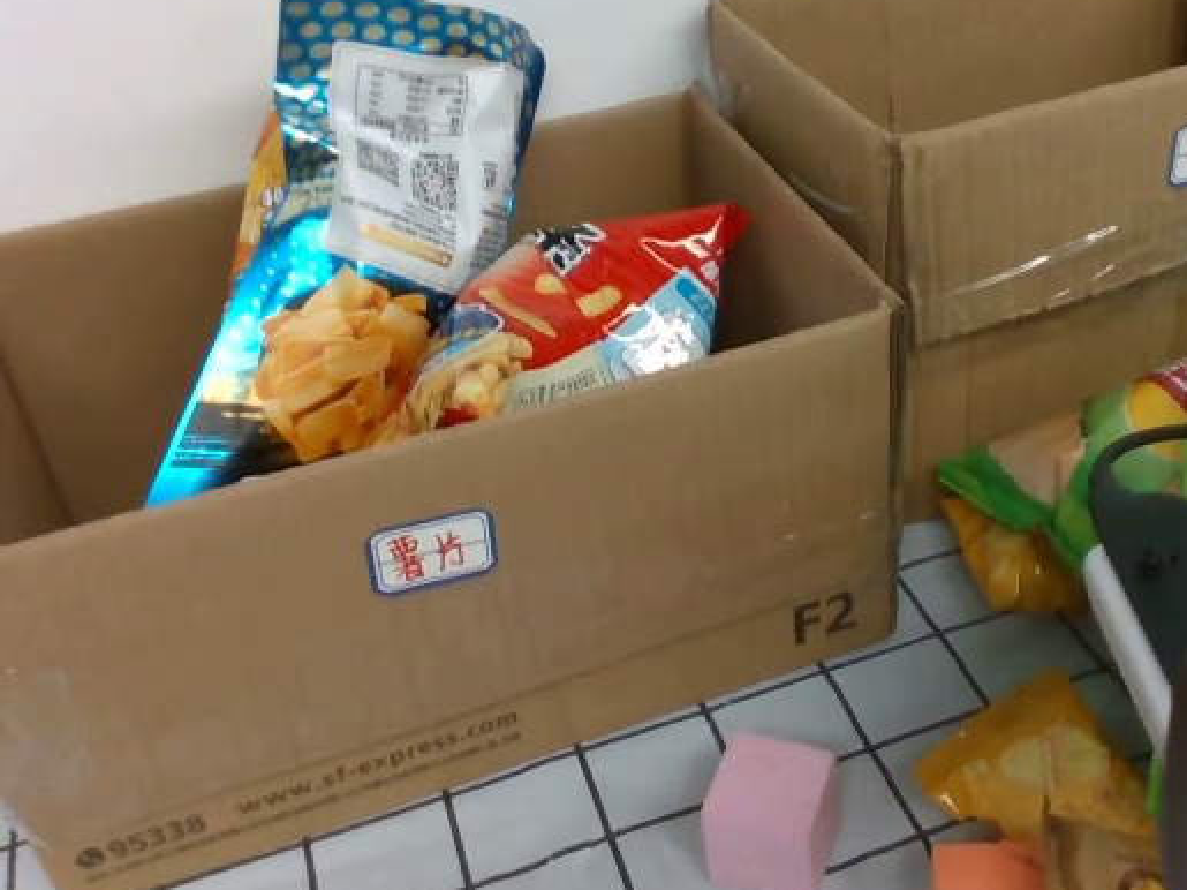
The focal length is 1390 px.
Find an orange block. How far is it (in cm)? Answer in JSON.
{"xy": [985, 884], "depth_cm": 41.0}
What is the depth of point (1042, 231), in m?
0.517
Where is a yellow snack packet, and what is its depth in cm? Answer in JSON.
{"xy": [1031, 757], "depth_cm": 45.5}
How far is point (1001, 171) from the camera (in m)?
0.495
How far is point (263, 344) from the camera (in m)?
0.500
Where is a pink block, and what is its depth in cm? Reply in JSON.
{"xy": [770, 810], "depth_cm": 44.1}
